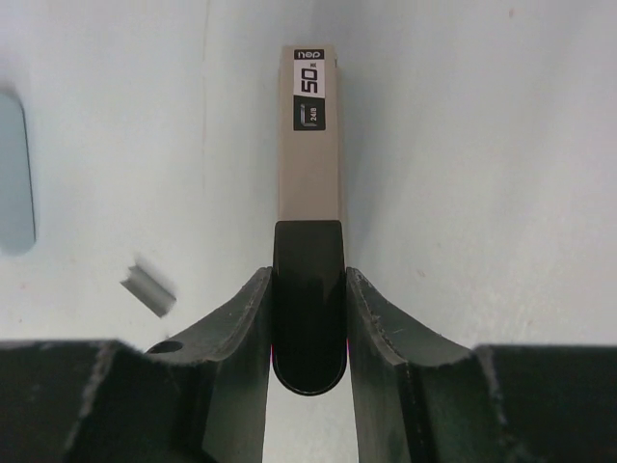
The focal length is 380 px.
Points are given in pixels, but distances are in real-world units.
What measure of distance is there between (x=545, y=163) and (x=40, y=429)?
20.2 cm

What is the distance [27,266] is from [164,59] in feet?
0.579

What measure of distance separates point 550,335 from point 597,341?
0.066 feet

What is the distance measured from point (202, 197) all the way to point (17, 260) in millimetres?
156

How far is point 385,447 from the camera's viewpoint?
0.225ft

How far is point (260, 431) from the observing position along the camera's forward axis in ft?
0.296

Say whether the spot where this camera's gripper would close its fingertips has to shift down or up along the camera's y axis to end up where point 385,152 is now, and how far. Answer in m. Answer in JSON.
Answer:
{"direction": "up", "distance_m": 0.059}

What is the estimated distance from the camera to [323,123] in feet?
0.505

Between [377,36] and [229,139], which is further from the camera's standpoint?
[229,139]

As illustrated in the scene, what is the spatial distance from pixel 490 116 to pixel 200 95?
0.511 feet

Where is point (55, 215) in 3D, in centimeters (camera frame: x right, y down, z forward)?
(-17.4, -1.3, 25.3)

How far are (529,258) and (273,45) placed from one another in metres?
0.171

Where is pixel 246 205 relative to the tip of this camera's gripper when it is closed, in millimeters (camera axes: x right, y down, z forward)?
(-37, -33, 68)

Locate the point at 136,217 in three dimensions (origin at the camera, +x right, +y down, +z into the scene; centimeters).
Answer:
(-11.2, -1.1, 23.8)

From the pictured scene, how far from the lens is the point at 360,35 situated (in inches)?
7.45

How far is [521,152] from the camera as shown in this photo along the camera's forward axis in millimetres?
178

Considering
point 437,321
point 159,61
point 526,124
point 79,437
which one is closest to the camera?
point 79,437

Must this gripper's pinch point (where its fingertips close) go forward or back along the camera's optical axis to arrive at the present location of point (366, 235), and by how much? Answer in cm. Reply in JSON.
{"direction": "forward", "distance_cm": 5.3}

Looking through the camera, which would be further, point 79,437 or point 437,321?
point 437,321

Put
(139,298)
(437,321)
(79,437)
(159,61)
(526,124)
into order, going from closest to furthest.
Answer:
(79,437) → (526,124) → (437,321) → (159,61) → (139,298)

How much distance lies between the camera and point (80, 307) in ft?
0.846

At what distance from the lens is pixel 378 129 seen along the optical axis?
19.3 centimetres

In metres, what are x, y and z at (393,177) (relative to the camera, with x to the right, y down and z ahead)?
(0.042, -0.030, 0.195)

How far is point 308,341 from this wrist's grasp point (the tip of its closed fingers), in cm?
2.6

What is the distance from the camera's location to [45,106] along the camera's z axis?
0.243m

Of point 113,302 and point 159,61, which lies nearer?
point 159,61

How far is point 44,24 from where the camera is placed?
235 mm
